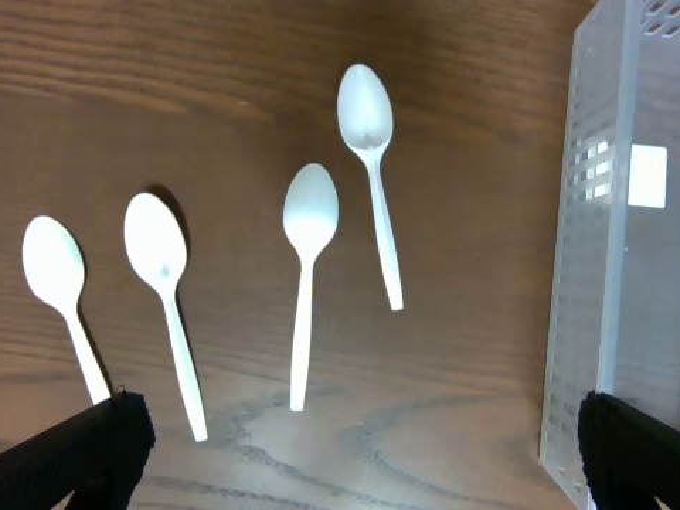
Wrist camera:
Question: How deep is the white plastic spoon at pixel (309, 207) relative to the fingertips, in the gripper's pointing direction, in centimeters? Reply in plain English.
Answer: The gripper's remaining advance to be level with the white plastic spoon at pixel (309, 207) is 22.7 cm.

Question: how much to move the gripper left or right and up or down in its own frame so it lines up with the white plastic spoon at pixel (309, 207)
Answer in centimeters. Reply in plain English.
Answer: The sideways and vertical offset from the gripper's axis to the white plastic spoon at pixel (309, 207) is 3.3 cm to the left and 3.7 cm down.

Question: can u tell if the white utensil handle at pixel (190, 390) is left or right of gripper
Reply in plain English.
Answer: Compared with the jaws, the white utensil handle at pixel (190, 390) is off to the left.

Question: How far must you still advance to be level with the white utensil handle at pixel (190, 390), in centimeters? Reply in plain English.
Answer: The approach-axis offset between the TCP and the white utensil handle at pixel (190, 390) is 16.7 cm.

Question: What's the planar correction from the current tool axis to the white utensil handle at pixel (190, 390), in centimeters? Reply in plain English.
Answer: The in-plane displacement from the gripper axis to the white utensil handle at pixel (190, 390) amounts to 11.3 cm to the left and 14.5 cm down.

